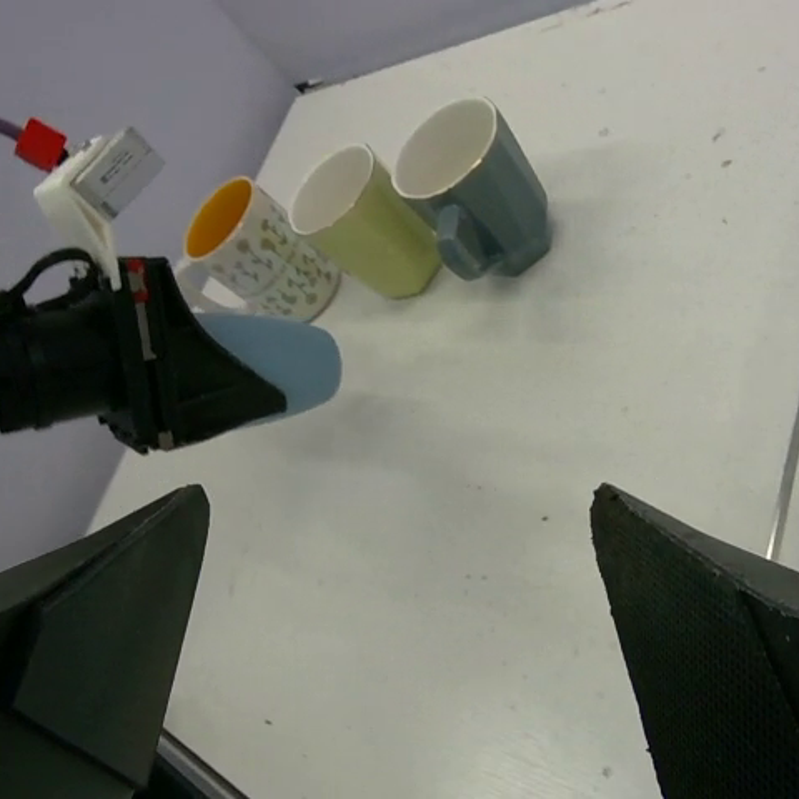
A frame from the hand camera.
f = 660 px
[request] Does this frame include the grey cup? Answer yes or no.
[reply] Yes.
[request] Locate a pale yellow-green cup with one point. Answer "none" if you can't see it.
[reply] [373, 218]
